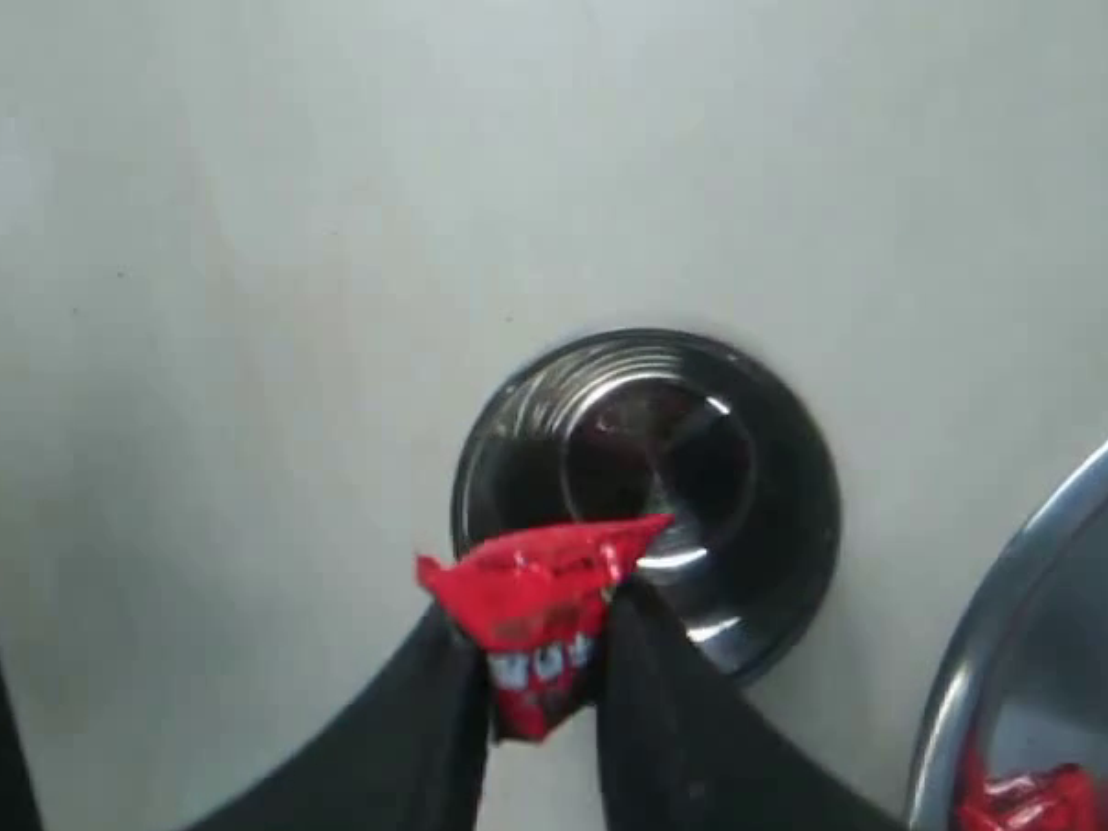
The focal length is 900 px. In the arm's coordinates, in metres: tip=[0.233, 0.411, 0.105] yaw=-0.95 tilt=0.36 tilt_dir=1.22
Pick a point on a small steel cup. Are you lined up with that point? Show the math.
Small steel cup: pixel (705, 461)
Spot straight below the gripper: (552, 642)
Offset right in the image ≈ 0.017 m
Offset up in the image ≈ 0.011 m
Image right, in the arm's axes = (cos(yaw), sin(yaw)) = (cos(-0.95), sin(-0.95)) = (0.582, -0.813)
Image up, in the arm's axes = (-sin(yaw), cos(yaw)) = (0.813, 0.582)
Move = offset right × image right + offset up × image up = 0.017 × (0.582, -0.813) + 0.011 × (0.813, 0.582) = (0.019, -0.007) m
Goal = tip + move = (0.233, 0.411) + (0.019, -0.007) = (0.252, 0.404) m
Length of the move = √(0.019² + (-0.007)²) = 0.02025 m
Lined up (within 0.02 m)? 0.02025 ≥ 0.02, so no
